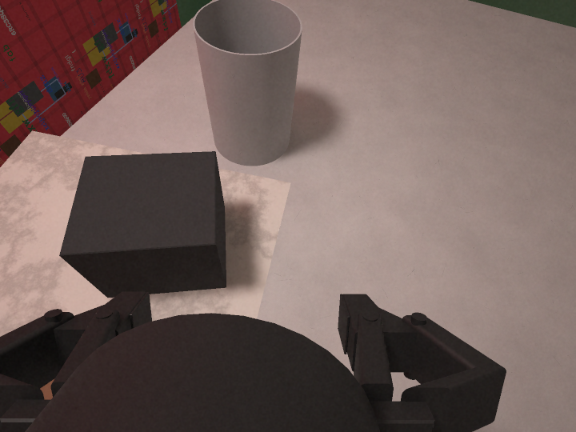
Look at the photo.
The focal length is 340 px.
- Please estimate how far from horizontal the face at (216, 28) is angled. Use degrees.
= 89
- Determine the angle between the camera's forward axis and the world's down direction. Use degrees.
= 33
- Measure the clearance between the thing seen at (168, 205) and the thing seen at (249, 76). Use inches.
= 2.6
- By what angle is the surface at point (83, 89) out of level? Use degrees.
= 90
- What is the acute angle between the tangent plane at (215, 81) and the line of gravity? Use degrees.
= 1
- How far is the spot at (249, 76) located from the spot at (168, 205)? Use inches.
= 5.6
